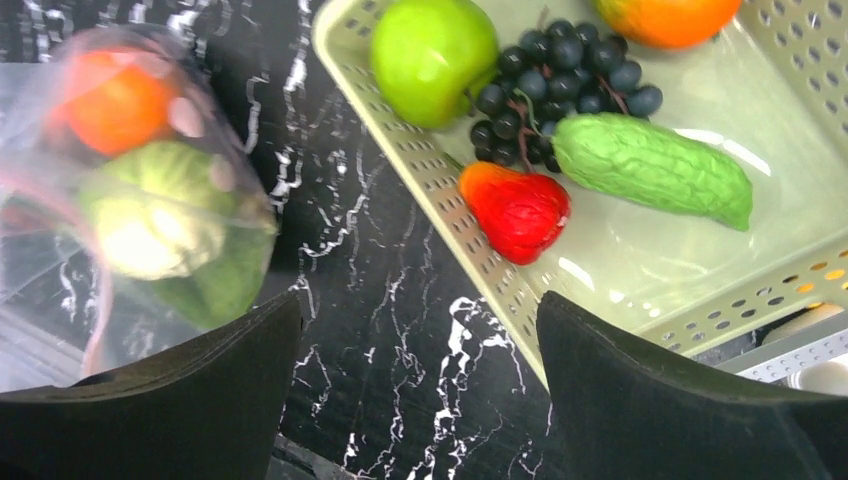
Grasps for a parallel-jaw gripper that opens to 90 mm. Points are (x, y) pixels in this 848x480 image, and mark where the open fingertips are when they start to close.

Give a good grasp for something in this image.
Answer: [[636, 221], [685, 113]]

